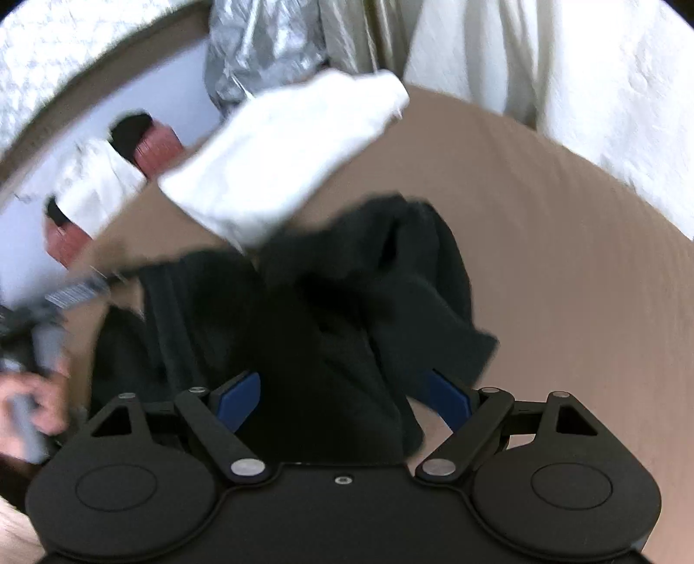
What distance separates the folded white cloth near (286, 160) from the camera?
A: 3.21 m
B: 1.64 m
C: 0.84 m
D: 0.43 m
D
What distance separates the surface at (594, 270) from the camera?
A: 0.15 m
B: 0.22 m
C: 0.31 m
C
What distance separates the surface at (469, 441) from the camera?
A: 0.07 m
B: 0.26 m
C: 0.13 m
A
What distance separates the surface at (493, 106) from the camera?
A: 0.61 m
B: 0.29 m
A
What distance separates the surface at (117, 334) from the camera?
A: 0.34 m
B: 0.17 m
A
